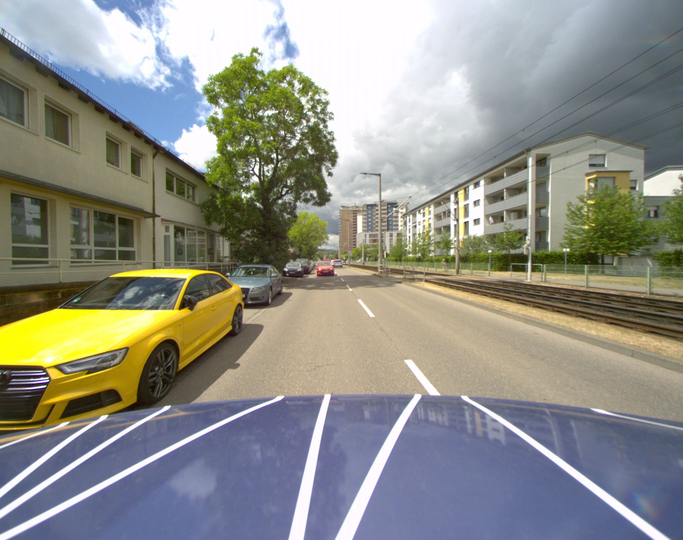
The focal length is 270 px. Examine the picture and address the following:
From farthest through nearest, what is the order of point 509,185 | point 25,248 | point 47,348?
point 509,185 > point 25,248 > point 47,348

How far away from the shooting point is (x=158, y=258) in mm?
12795

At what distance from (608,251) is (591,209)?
3.87 meters

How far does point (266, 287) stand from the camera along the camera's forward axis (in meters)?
8.98

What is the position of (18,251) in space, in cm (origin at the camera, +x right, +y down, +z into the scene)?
(-876, -48, 675)

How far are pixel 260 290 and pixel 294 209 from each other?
15.8 m

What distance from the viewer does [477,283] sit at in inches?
707

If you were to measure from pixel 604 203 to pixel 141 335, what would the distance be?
33.0 meters

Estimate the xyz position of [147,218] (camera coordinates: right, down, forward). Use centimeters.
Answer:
(-849, -225, 1112)

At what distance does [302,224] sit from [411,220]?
35.2 meters

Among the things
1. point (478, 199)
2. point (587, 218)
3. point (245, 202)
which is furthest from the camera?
point (478, 199)

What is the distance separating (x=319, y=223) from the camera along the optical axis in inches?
1808

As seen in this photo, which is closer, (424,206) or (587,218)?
(587,218)

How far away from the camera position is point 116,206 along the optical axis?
9910 mm

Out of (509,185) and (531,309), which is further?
(509,185)

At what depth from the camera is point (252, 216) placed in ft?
52.6

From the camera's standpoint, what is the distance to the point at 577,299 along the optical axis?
36.3 ft

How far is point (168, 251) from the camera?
1364cm

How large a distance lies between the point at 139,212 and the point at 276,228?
24.2ft

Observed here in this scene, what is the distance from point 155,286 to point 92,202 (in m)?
7.14

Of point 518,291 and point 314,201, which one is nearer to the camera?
point 518,291

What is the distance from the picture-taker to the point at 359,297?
1160 centimetres

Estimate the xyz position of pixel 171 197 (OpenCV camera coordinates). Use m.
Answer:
(-9.22, -3.87, 13.80)
